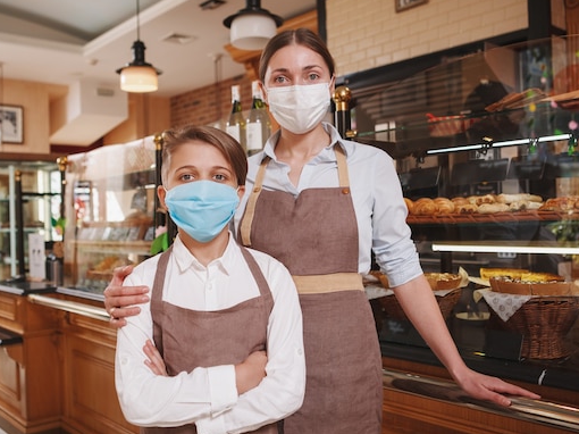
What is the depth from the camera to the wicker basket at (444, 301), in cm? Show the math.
Edge pixels: (372, 301), (461, 293)
Actual size across the view ≈ 29.8 cm
Size in the image = √((461 - 372)² + (301 - 293)²) = 89 px
Focal length ≈ 590 px
Depth = focal length × actual size / size in the image = 590 × 29.8 / 89 = 197.6 cm
